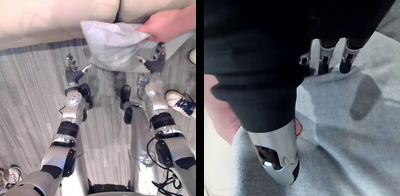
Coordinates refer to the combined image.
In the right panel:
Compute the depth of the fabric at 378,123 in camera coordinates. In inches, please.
6.0 inches
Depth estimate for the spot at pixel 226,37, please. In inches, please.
1.7 inches
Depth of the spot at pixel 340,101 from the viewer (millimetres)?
160 millimetres
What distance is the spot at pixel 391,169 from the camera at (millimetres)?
138 millimetres
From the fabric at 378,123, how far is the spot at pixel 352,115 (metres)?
0.035 metres
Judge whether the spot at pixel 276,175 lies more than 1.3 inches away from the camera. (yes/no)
yes
